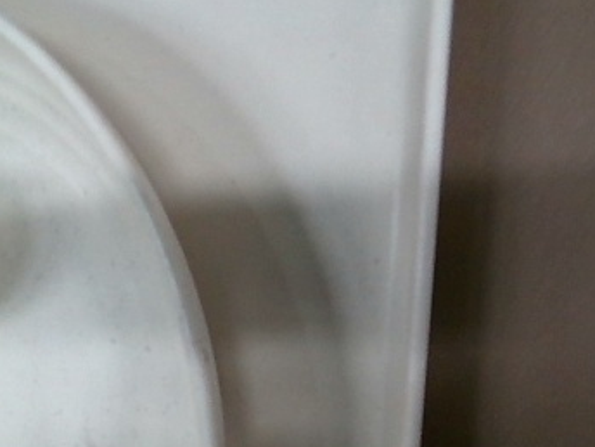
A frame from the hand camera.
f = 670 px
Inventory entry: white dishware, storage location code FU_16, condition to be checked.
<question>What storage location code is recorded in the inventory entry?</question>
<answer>FU_16</answer>
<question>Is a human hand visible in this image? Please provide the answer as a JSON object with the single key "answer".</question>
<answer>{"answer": "no"}</answer>
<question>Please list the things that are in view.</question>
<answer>A round white dish-like object, a white straight-edged surface, a dark brownish surface</answer>
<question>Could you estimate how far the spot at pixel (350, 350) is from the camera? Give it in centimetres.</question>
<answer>13.0</answer>
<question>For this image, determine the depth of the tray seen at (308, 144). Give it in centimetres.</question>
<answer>13.2</answer>
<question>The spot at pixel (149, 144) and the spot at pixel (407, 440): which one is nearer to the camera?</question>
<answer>spot at pixel (407, 440)</answer>
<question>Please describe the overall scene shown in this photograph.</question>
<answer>The photograph is a blurry close view of a pale, round object with a raised rim, partly visible at the left. It appears against a white surface with a straight raised edge, and soft shadows fall across both. A dark, brownish-grey surface occupies the right side.</answer>
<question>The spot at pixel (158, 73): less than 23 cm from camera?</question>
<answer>yes</answer>
